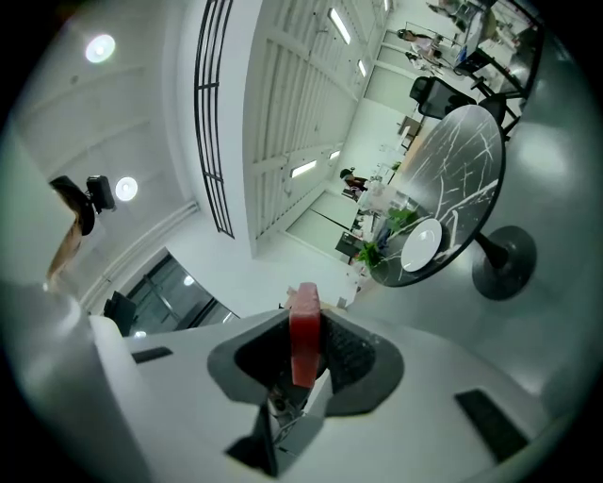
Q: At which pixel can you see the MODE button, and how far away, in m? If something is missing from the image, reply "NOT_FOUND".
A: NOT_FOUND
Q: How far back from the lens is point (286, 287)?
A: 2.98 m
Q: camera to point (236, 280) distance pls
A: 2.84 m
